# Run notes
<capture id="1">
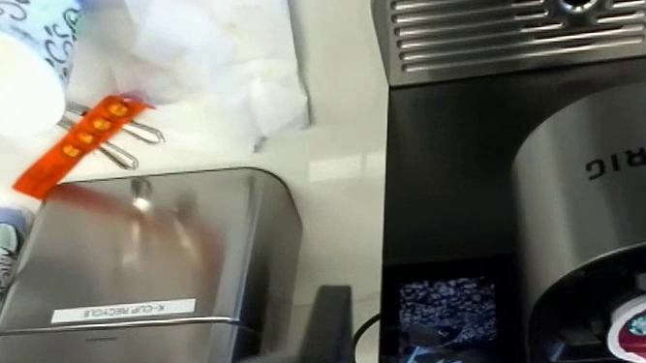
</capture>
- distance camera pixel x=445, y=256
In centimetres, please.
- 42.3cm
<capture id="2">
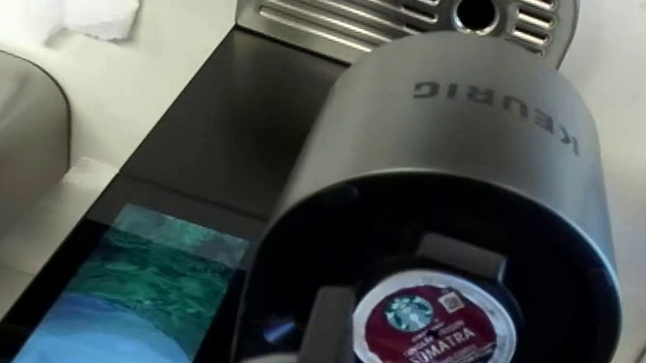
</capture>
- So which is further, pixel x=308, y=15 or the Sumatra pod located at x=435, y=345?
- pixel x=308, y=15
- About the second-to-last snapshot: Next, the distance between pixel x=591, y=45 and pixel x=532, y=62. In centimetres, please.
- 4.2cm
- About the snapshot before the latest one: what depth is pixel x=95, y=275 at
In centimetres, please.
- 62.2cm
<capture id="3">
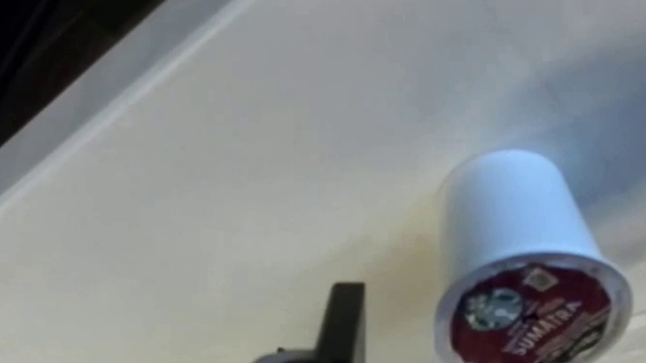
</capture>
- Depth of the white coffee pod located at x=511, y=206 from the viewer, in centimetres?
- 16.8cm
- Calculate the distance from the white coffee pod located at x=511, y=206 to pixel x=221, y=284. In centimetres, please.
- 10.1cm
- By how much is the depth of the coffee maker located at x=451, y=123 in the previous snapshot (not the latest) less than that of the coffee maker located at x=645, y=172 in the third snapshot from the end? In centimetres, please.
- 7.3cm
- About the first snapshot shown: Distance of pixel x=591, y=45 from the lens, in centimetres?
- 49.8cm
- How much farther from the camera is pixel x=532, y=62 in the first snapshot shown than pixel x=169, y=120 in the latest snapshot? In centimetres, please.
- 32.3cm
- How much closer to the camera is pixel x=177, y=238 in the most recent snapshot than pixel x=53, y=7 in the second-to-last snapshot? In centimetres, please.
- 31.0cm
